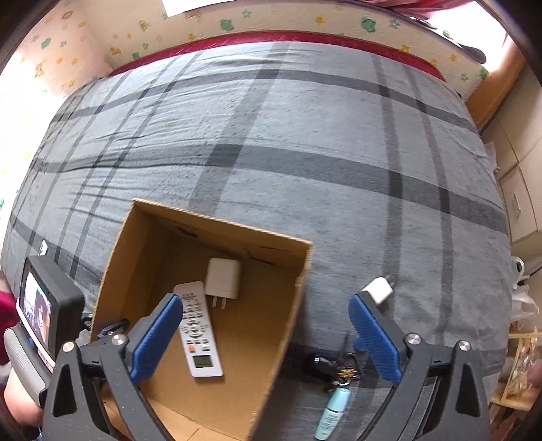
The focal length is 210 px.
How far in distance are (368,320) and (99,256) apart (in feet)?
1.520

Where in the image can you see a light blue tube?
[332,416]

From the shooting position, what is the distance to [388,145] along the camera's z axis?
0.329 meters

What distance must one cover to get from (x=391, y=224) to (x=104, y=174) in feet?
2.108

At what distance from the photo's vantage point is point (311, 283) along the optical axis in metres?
0.272

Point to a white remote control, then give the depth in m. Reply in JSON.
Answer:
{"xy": [198, 327], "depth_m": 0.246}

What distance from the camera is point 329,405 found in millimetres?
202

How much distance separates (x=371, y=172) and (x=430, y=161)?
0.522ft

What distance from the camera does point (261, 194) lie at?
0.322 m

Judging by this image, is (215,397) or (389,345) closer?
(389,345)

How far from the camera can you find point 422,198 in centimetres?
28.9

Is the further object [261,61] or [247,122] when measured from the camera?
[261,61]

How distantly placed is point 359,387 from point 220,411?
0.661ft

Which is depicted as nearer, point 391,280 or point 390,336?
point 390,336

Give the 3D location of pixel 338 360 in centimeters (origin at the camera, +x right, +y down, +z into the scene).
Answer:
(9.6, 16.7, 23.3)

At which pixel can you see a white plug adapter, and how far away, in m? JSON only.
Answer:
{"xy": [223, 279], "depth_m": 0.261}

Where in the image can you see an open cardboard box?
[291,312]

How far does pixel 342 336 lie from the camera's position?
24.3 centimetres

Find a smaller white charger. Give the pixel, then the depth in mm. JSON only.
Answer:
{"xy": [378, 289], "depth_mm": 240}

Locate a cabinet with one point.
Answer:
(518,190)

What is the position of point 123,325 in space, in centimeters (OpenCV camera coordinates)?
(-18.9, 11.9, 20.9)

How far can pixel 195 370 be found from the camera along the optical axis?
0.758ft

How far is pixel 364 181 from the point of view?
1.019 feet
